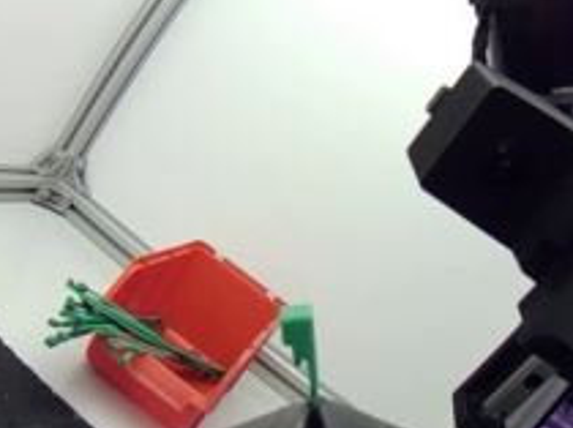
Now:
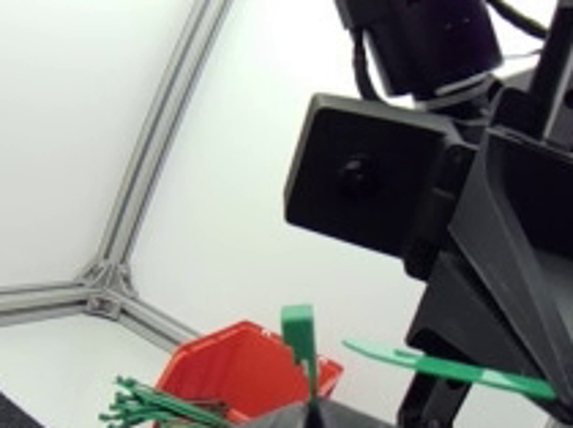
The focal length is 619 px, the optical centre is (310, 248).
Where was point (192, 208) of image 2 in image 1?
[163, 114]
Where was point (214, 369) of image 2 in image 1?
[161, 285]
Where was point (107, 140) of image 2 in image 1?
[93, 28]
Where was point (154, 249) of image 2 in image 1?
[115, 148]
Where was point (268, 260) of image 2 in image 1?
[232, 182]
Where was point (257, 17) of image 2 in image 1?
out of view
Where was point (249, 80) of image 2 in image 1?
out of view
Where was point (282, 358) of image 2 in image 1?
[231, 286]
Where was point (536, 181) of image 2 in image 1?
moved
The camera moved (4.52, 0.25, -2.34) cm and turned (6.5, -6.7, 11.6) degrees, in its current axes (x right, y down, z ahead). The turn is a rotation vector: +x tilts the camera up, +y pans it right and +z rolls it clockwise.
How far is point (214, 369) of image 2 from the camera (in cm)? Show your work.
In image 1: (161, 285)
Lens distortion: small
With the camera's turn undone = (161, 285) rotated by (-6.5, 6.7, -11.6) degrees = (251, 376)
Parallax in x = 251 − 214 = 37 px
Pixels from centre = 251 − 310 = -59 px
Depth = (focal length × move right − pixels from centre × move ahead) / parallax = (619 × 4.52 − (-59) × (-2.34)) / 37 = (2797.88 − 138.06) / 37 = 2659.82 / 37 = 71.9 cm
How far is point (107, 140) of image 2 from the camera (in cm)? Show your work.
In image 1: (93, 28)
Lens distortion: too large to triangulate
Depth by eye ≈ 86.4 cm
